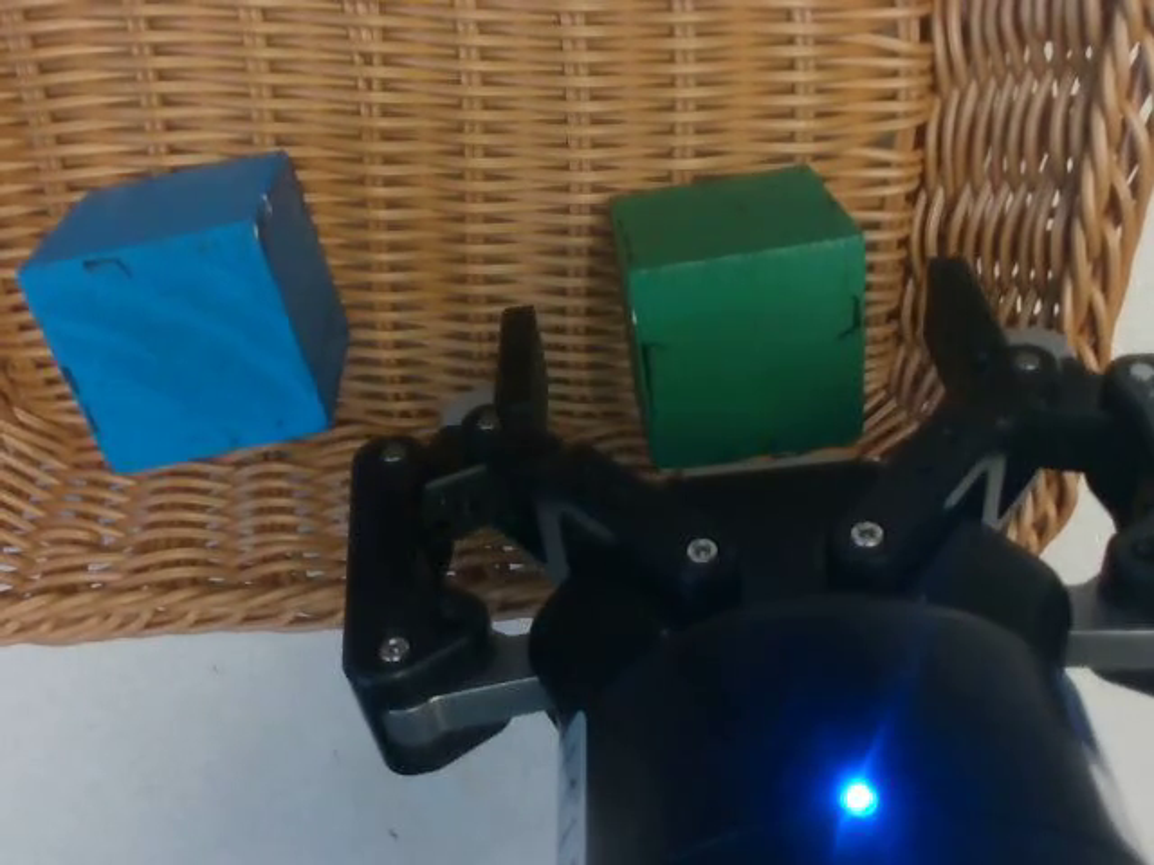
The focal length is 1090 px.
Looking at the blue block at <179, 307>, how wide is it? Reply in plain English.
That'd be about 6.3 cm.
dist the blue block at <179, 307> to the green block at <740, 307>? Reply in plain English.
The distance is about 11.6 cm.
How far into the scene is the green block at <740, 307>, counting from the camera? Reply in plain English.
23.7 cm or so.
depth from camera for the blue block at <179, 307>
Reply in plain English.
Looks like 22.3 cm.
